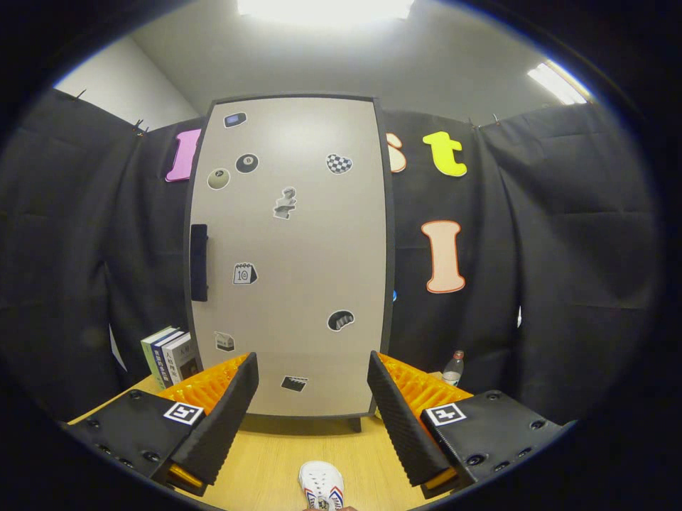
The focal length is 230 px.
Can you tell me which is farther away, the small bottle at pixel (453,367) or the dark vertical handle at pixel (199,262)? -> small bottle
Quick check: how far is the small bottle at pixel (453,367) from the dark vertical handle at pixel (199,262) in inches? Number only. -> 28.8
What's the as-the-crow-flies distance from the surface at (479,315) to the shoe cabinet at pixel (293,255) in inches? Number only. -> 34.6
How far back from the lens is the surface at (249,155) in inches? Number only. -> 14.9
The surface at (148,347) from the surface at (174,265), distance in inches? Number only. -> 19.3
